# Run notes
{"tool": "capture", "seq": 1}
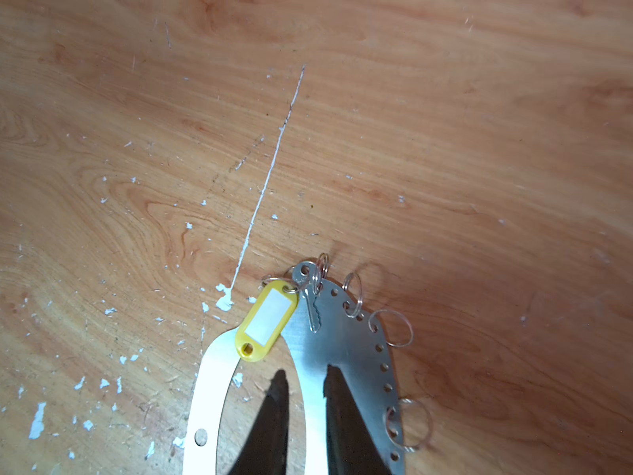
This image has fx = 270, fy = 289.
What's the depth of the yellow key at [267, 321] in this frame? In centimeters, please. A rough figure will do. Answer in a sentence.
The camera is separated from the yellow key at [267, 321] by 16 cm.
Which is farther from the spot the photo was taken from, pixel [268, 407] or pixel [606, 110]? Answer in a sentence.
In this photo, of pixel [268, 407] and pixel [606, 110], the more distant one is pixel [606, 110].
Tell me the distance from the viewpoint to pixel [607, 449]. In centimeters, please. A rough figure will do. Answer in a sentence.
The depth at pixel [607, 449] is 13 cm.
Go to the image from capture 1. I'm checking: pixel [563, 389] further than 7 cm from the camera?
Yes
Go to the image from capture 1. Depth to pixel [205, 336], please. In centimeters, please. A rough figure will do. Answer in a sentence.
From the lens, pixel [205, 336] is about 17 cm away.
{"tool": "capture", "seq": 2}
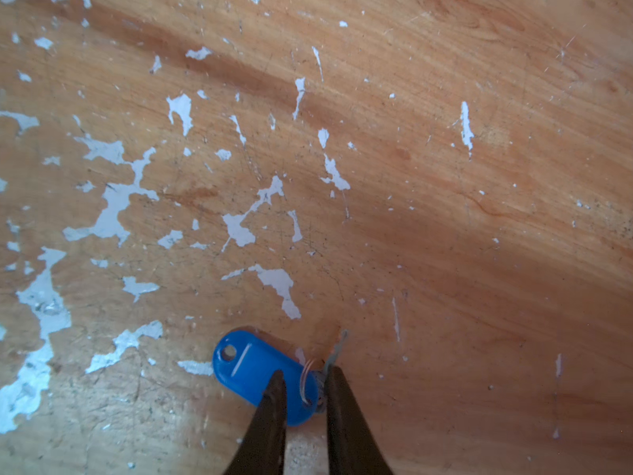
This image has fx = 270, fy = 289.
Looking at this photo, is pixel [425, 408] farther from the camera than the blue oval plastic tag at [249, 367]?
Yes
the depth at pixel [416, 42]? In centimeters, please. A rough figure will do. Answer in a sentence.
From the lens, pixel [416, 42] is about 16 cm away.
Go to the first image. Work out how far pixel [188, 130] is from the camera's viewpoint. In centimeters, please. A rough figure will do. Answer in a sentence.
The z-distance from the camera to pixel [188, 130] is 21 cm.
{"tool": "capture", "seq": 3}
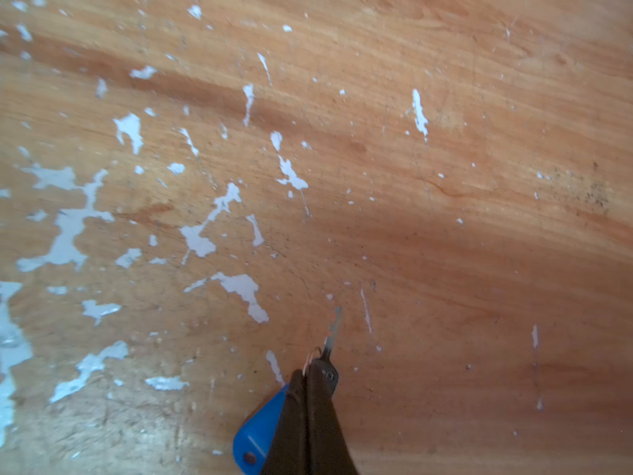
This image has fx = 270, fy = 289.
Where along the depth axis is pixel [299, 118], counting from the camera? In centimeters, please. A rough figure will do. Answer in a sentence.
Along the camera's viewing axis, pixel [299, 118] is 15 cm out.
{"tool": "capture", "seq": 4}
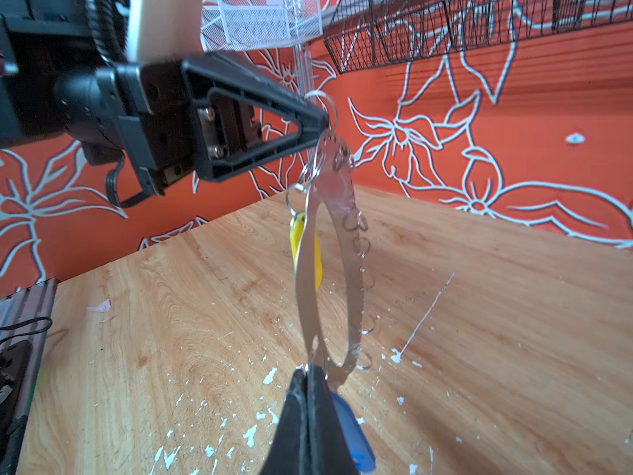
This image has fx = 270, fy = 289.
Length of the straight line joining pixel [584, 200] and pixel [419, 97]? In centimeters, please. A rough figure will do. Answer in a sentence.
The distance from pixel [584, 200] to pixel [419, 97] is 33 cm.
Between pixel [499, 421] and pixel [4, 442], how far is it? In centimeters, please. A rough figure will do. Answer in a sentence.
The distance separating pixel [4, 442] and pixel [499, 421] is roughly 49 cm.
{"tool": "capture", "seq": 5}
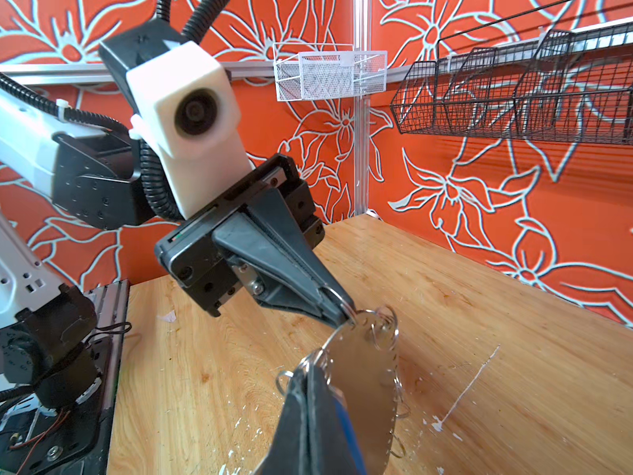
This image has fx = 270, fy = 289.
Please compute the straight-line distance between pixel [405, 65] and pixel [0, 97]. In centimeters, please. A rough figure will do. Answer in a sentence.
Pixel [405, 65] and pixel [0, 97] sit about 75 cm from each other.
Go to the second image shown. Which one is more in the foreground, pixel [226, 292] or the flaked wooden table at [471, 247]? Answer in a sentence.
Checking pixel [226, 292] against the flaked wooden table at [471, 247], the one with less depth is pixel [226, 292].
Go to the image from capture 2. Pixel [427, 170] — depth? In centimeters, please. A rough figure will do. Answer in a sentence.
Pixel [427, 170] sits 15 cm from the camera.
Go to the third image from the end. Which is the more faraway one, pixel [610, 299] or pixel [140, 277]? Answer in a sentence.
Out of pixel [610, 299] and pixel [140, 277], the one further from the camera is pixel [610, 299].
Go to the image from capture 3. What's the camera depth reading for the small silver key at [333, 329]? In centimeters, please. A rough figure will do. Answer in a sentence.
By my estimate, the small silver key at [333, 329] is 13 cm from the camera.
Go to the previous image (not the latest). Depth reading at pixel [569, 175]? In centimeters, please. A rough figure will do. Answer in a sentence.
The distance between the camera and pixel [569, 175] comes out to 44 cm.
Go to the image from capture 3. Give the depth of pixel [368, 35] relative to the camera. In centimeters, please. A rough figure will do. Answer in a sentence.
From where the picture was taken, pixel [368, 35] is about 17 cm away.
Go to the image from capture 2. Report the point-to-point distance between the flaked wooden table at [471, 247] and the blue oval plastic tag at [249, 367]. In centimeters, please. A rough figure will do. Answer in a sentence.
The distance separating the flaked wooden table at [471, 247] and the blue oval plastic tag at [249, 367] is roughly 13 cm.
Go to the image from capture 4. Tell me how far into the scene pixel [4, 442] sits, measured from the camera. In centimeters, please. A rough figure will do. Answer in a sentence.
The distance from the camera to pixel [4, 442] is 27 cm.
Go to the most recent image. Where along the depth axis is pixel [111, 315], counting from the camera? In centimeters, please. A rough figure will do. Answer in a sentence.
Measured from the camera, pixel [111, 315] is 53 cm away.
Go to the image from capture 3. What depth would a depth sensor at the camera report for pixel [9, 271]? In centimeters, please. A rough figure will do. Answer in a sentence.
The z-distance from the camera to pixel [9, 271] is 11 cm.
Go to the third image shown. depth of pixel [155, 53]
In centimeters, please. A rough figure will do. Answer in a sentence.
The depth at pixel [155, 53] is 13 cm.
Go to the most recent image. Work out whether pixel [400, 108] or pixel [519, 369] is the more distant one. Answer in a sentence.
Looking at pixel [400, 108] and pixel [519, 369], the one further back is pixel [400, 108].
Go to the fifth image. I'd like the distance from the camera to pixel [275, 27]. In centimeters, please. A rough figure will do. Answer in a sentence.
The camera is separated from pixel [275, 27] by 65 cm.
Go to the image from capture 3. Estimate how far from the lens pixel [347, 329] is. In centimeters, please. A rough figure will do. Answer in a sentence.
The image puts pixel [347, 329] at a depth of 13 cm.
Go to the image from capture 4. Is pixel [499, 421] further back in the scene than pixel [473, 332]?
No
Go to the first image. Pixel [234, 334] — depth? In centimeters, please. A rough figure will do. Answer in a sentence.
From the lens, pixel [234, 334] is about 17 cm away.
